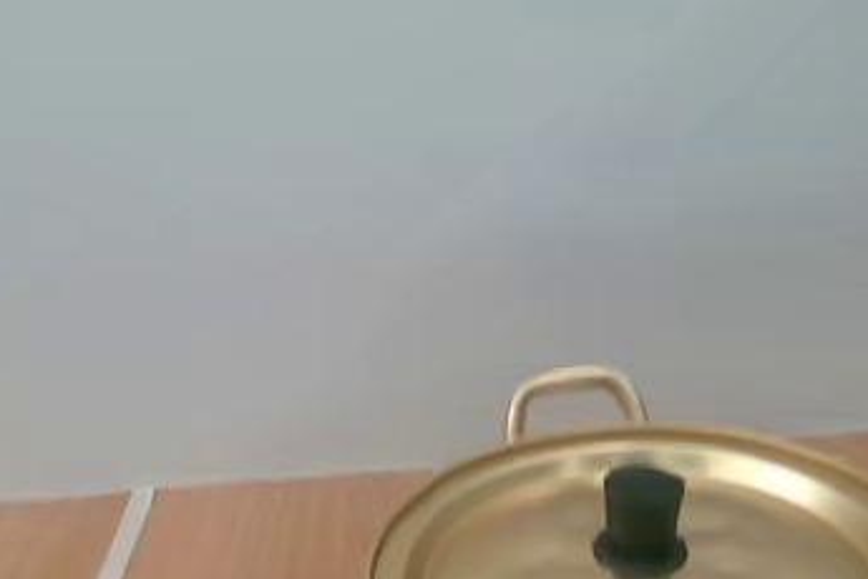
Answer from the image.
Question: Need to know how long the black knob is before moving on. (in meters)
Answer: 0.032

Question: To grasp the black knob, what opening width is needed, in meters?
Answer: 0.020

